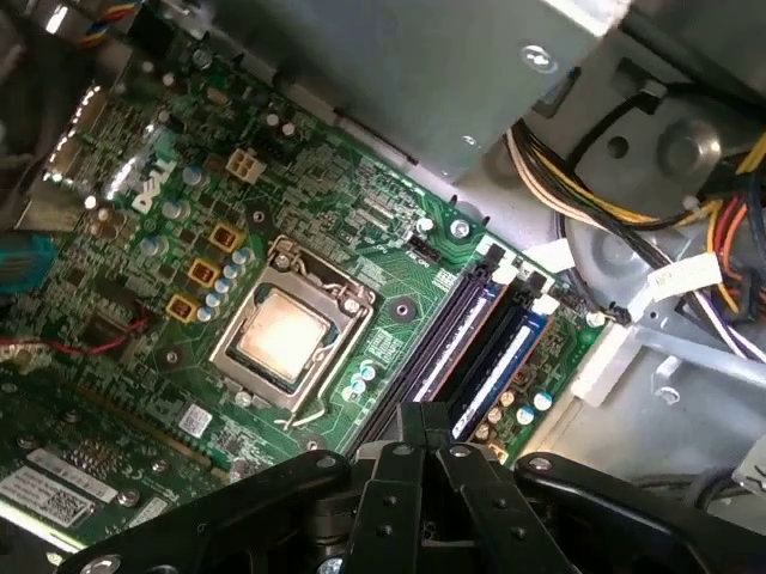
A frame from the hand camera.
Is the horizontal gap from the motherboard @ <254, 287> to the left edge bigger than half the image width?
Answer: no
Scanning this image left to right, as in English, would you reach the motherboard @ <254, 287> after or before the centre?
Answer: before
